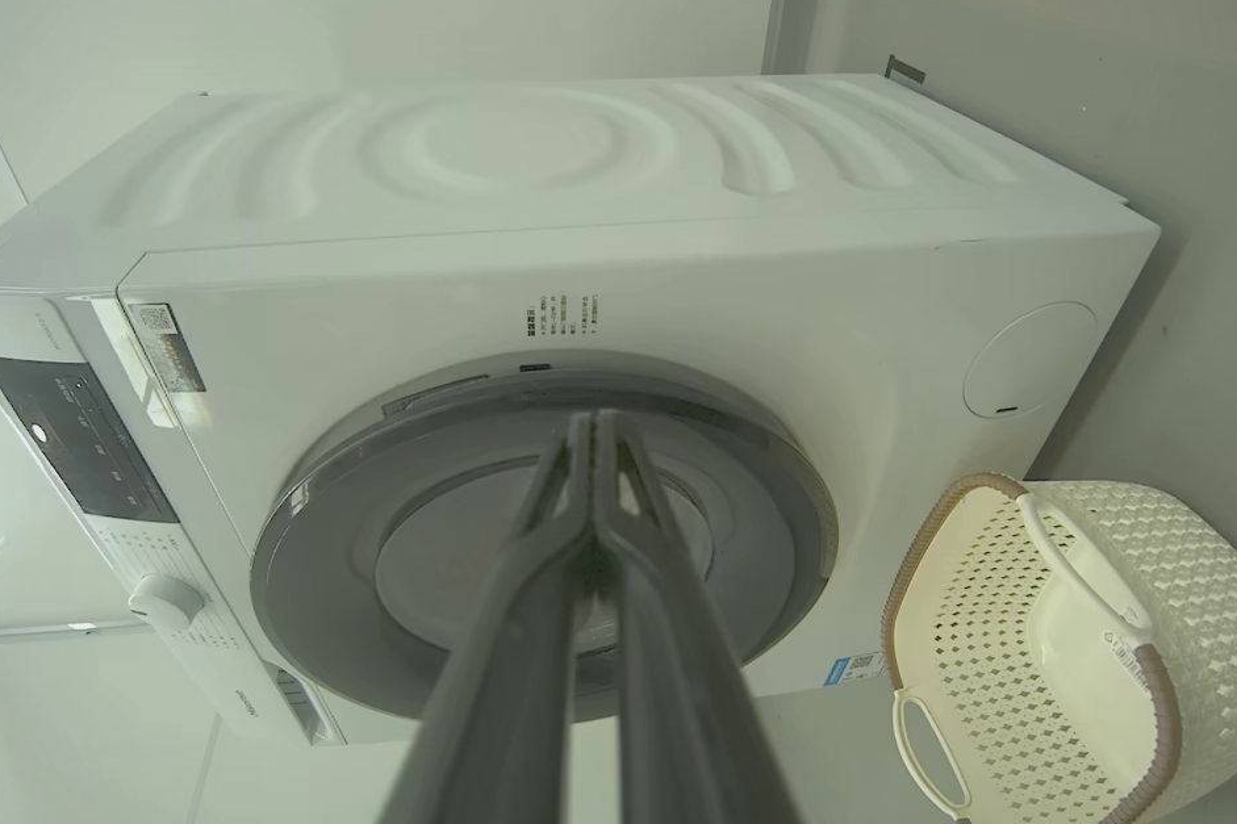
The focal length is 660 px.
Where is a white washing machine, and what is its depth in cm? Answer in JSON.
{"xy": [291, 322], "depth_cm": 38.7}
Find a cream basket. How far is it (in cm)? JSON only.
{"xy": [1114, 681], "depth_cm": 52.2}
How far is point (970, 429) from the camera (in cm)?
52.7
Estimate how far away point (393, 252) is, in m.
0.39
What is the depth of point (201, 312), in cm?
37.6
